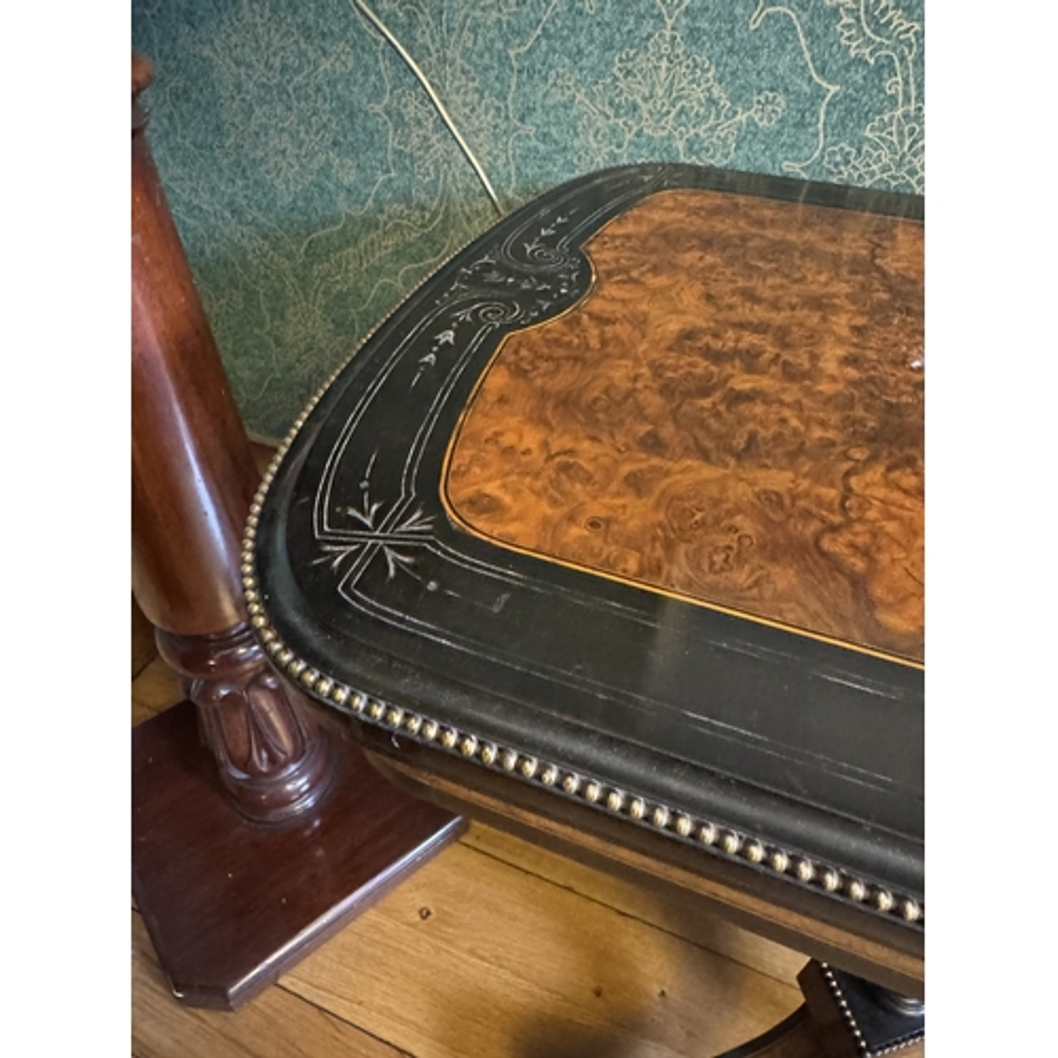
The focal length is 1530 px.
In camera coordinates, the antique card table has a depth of 0.88 m.
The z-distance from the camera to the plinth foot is 1.37 m.
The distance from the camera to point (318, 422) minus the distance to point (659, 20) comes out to -0.29 m.
